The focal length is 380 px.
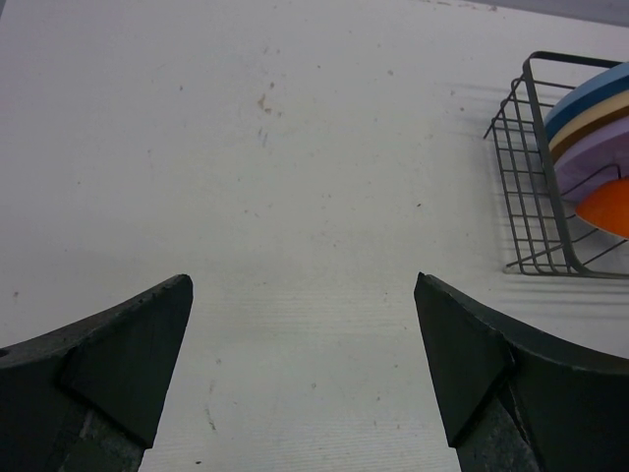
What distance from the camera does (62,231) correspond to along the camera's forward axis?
371 millimetres

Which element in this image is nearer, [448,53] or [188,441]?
[188,441]

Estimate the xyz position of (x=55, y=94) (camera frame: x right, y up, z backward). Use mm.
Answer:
(-291, 158, -416)

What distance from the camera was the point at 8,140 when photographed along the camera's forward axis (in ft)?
1.280

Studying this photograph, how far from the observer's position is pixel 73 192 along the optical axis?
1.262 feet

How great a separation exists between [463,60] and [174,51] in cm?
39.3

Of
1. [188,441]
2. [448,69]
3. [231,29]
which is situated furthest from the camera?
[448,69]

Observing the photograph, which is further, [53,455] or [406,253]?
[406,253]

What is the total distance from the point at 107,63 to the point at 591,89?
52.5 cm

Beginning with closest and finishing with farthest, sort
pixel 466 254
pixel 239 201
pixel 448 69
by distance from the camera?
pixel 239 201, pixel 466 254, pixel 448 69

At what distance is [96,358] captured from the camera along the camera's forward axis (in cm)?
8.6

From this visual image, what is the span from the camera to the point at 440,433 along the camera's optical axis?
373mm

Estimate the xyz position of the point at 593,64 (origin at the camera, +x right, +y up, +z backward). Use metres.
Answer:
(0.317, 0.203, -0.441)

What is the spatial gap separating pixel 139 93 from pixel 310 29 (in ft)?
0.783

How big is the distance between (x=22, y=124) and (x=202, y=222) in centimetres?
21.7

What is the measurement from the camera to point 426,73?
524 millimetres

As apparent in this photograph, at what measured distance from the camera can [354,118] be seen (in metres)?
0.477

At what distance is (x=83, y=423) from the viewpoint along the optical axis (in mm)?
82

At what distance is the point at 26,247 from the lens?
36.0 cm

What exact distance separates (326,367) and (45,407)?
12.74 inches

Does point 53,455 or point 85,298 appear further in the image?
point 85,298

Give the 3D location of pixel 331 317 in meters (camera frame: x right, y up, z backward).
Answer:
(0.011, -0.079, -0.391)

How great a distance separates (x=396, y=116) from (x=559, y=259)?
26.7 centimetres
